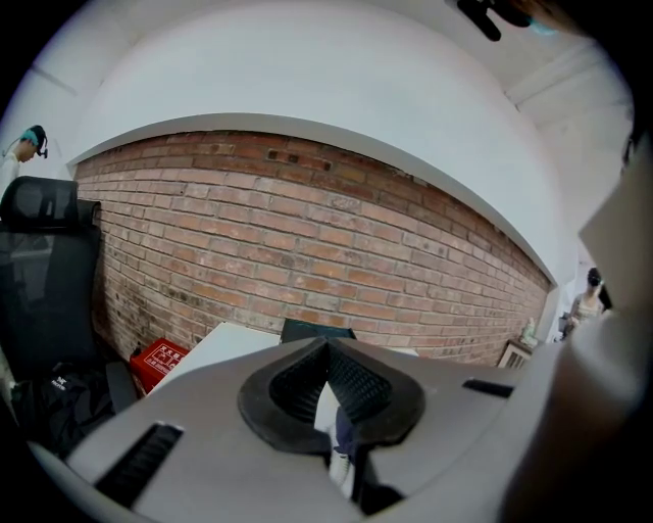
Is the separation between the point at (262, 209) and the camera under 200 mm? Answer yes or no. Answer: no
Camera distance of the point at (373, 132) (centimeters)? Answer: about 35.1 cm
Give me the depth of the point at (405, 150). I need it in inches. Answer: about 14.3 in
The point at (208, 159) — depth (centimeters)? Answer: about 43.9 cm
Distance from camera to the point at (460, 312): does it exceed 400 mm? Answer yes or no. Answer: yes
